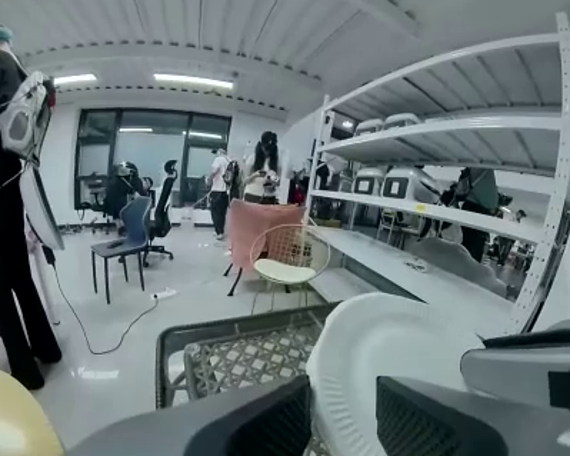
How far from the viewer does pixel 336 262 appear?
2715 mm

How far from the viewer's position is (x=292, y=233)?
1909 mm

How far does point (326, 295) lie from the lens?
5.781 feet

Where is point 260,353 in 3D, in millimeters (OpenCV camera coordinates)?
(-58, 246, 387)

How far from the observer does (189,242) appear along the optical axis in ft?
12.157

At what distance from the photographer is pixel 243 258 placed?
1.887 m

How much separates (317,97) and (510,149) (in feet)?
12.273

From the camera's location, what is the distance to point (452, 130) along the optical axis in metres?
0.803

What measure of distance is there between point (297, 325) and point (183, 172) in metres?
5.244

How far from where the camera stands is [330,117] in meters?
5.673

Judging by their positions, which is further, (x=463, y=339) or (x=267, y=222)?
(x=267, y=222)

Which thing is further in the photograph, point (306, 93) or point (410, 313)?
point (306, 93)

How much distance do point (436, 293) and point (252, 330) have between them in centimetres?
91.8

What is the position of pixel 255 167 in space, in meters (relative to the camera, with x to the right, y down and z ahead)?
(-0.352, -0.691, 2.555)

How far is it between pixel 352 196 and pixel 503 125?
1.022m

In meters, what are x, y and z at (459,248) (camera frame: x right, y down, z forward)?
(1.187, 0.092, 1.171)

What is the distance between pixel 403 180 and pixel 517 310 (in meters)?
1.015

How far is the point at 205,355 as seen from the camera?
36.8 centimetres

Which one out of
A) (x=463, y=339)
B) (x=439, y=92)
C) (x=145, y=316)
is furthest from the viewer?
(x=145, y=316)

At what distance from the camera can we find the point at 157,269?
241.1 cm

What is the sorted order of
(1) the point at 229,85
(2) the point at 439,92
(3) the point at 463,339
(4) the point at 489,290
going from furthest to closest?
(1) the point at 229,85
(2) the point at 439,92
(4) the point at 489,290
(3) the point at 463,339

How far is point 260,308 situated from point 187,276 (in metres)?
1.021

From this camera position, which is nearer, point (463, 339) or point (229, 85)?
point (463, 339)
